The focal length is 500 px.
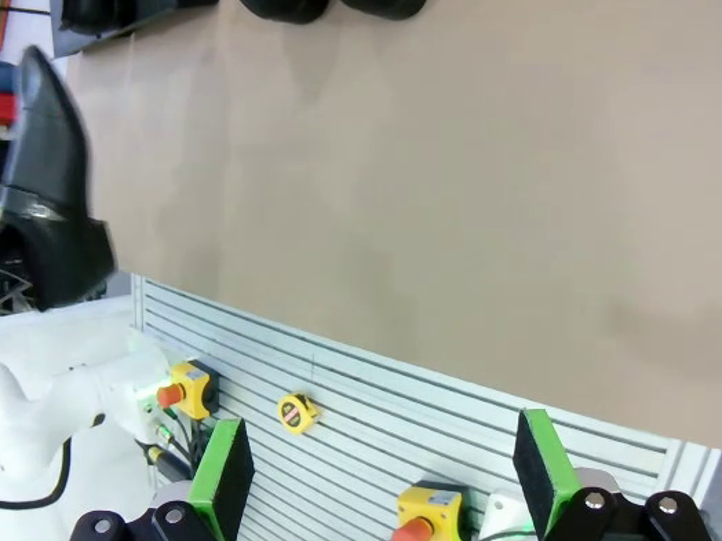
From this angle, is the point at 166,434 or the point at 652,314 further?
the point at 166,434

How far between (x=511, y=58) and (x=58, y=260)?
45.2 cm

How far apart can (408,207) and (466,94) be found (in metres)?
0.11

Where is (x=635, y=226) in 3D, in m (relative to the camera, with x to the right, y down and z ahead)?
(0.193, -0.032, 0.315)

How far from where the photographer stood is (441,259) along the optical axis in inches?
16.24

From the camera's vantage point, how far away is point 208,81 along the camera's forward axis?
0.56m

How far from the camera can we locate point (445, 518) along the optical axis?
532 millimetres

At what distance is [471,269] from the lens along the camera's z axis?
1.302 feet

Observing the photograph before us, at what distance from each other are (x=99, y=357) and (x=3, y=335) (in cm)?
45.5

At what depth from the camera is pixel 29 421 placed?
657 mm

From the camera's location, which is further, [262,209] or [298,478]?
[298,478]

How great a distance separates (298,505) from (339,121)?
0.63 m

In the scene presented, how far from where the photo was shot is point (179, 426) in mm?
860

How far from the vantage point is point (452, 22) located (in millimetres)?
377

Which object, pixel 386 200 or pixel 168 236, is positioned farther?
pixel 168 236

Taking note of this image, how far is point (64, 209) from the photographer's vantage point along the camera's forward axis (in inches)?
16.89

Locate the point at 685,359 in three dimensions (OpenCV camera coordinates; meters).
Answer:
(0.231, 0.063, 0.302)

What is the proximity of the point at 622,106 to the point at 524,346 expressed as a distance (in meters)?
0.20

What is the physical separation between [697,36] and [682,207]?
12.4 centimetres

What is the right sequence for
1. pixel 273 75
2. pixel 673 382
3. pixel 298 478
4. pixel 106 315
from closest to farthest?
pixel 673 382 < pixel 273 75 < pixel 298 478 < pixel 106 315

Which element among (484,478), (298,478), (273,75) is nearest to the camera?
(273,75)

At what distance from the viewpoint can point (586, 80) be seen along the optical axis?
0.32 meters

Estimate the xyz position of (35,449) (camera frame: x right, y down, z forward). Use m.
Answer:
(-0.527, 0.284, 0.652)
